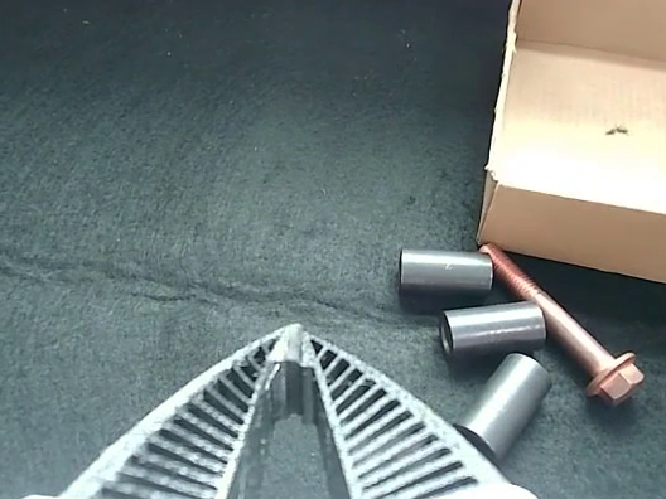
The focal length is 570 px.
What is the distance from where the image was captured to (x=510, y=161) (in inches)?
9.85

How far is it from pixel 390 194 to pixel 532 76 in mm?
106

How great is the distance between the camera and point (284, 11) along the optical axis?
1.025 ft

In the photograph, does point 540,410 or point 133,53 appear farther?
point 133,53

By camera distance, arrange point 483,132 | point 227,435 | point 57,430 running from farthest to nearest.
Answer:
point 483,132
point 57,430
point 227,435

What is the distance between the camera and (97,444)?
180mm

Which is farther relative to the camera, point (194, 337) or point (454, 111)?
point (454, 111)

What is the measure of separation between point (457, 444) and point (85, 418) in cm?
13.9

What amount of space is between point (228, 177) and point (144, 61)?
3.54 inches

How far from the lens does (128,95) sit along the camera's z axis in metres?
0.272

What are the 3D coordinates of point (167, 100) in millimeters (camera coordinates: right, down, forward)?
(-78, -70, 271)

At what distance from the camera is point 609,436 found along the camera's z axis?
7.26 inches

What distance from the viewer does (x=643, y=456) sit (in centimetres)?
18.1

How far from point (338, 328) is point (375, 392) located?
102mm

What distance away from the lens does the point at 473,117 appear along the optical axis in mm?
270

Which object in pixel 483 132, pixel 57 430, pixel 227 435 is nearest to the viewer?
pixel 227 435

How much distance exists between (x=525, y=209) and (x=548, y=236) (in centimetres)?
1.6

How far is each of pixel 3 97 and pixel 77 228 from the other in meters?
0.092

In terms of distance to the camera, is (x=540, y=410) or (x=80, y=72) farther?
(x=80, y=72)

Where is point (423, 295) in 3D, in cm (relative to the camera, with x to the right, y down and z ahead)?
(3.4, 1.7, 21.3)

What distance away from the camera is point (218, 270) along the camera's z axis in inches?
8.56

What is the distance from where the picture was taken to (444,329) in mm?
199

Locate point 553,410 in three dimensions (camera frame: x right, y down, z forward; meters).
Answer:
(0.073, 0.053, 0.189)
